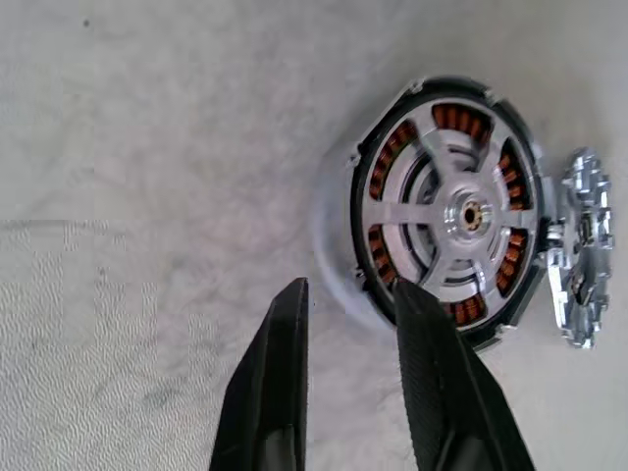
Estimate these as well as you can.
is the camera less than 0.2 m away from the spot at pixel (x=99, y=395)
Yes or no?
Yes
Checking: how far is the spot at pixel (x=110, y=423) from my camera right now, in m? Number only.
0.107
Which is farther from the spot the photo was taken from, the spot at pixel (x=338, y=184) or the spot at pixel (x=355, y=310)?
spot at pixel (x=355, y=310)
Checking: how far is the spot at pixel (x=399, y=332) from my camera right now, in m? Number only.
0.090
